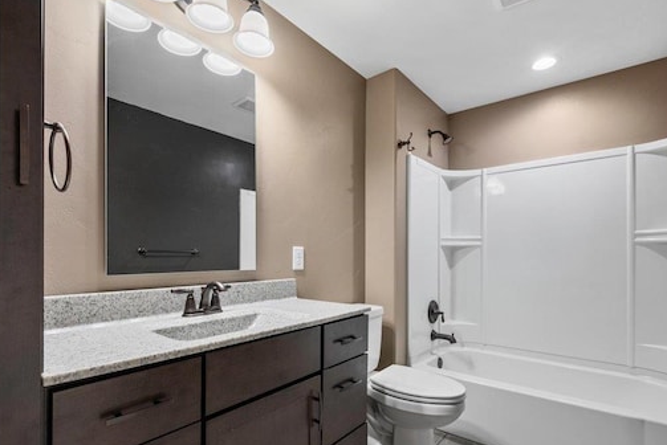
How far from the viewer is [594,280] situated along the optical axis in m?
2.49

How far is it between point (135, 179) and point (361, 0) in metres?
1.43

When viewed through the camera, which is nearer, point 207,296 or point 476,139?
point 207,296

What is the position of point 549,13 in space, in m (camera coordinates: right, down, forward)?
(1.17, -1.12, 1.98)

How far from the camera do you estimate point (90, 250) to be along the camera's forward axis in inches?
49.0

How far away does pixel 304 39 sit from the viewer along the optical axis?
85.7 inches

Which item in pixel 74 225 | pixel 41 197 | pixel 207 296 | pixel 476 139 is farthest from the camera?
pixel 476 139

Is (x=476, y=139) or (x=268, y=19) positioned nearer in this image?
(x=268, y=19)

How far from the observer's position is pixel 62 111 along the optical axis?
1219mm

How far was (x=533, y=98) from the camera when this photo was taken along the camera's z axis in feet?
9.62

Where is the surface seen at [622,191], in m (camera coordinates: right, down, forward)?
(2.00, -0.21, 2.45)

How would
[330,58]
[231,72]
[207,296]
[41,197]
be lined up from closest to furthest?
[41,197]
[207,296]
[231,72]
[330,58]

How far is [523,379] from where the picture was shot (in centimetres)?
260

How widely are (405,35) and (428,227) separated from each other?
1.35m

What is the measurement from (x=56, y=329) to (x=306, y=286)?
1.19 meters

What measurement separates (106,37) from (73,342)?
106 cm

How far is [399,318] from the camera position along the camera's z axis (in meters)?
2.40

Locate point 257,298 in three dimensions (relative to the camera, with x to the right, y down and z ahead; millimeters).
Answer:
(-374, 383, 1754)

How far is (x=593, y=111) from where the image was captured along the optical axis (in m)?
2.67

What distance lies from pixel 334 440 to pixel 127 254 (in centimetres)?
107

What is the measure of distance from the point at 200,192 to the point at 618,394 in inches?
113

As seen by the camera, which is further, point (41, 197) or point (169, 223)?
point (169, 223)

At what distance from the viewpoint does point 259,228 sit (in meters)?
1.82
